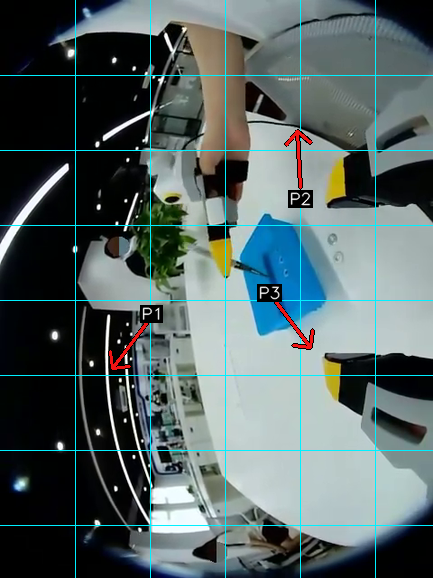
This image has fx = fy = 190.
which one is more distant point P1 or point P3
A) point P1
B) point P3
A)

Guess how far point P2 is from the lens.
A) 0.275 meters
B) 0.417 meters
A)

